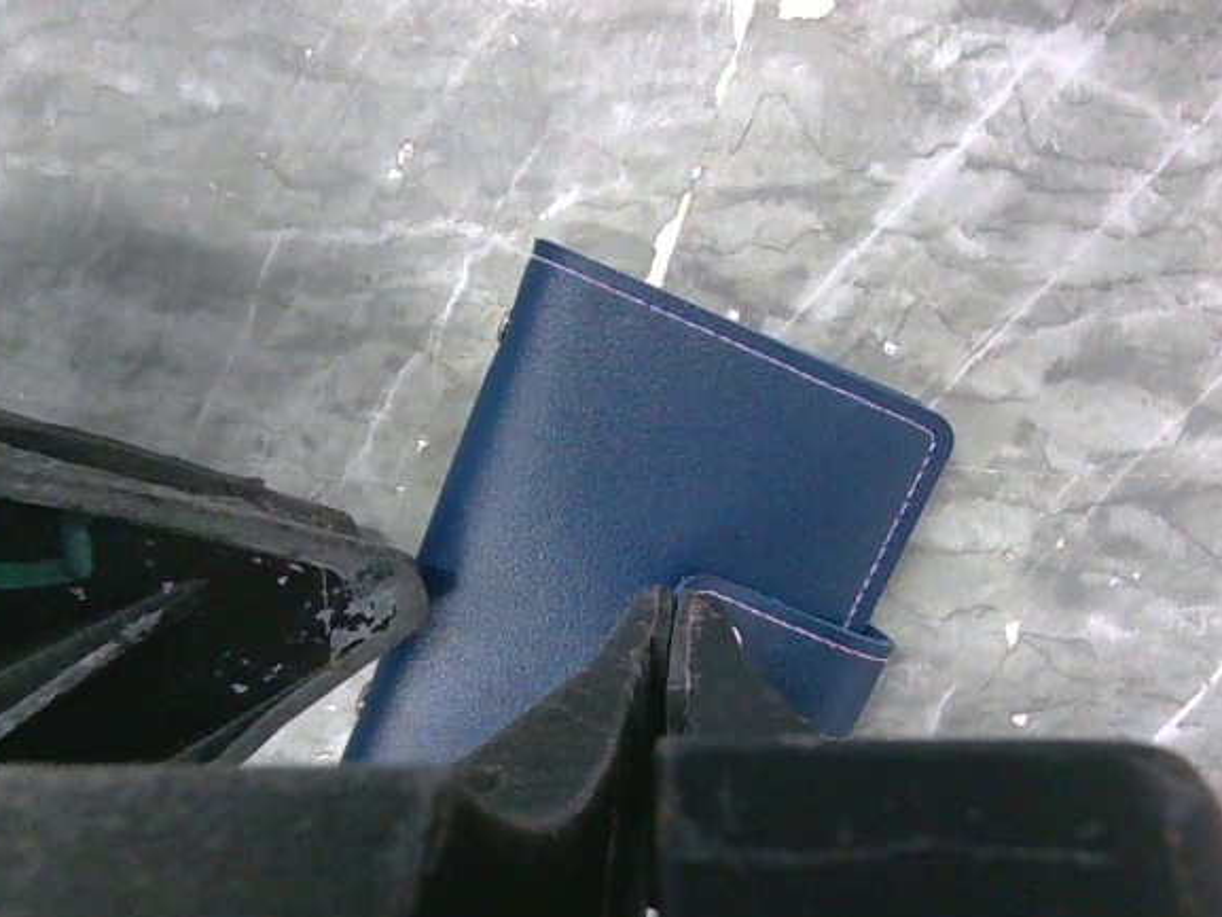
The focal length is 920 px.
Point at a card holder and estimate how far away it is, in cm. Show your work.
Position in the image: (678, 456)
Edges: (441, 498), (887, 660)
Size in pixels = √((887 - 441)² + (660 - 498)²) = 475 px
True size ≈ 8.7 cm
Distance from the camera = focal length × true size / size in pixels = 920 × 8.7 / 475 = 16.9 cm
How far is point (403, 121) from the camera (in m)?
0.16
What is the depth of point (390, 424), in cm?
16.7
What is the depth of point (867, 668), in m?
0.17
